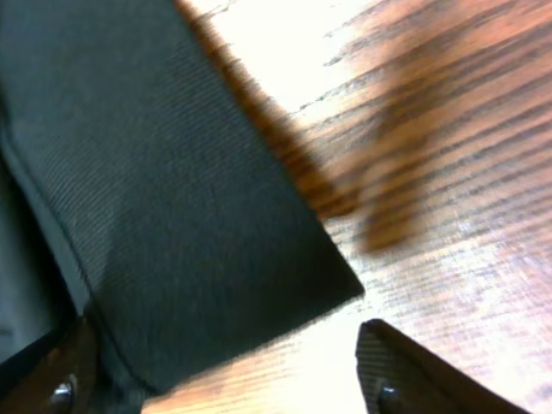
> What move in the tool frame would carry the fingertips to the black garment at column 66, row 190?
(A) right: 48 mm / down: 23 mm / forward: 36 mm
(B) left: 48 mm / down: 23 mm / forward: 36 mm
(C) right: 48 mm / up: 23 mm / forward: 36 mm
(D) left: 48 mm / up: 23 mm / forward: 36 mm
D
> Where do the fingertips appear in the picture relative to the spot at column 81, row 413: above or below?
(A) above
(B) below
A
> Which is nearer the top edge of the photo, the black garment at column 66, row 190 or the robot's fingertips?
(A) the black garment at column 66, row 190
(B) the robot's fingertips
A
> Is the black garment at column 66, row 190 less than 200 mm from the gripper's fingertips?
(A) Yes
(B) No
A
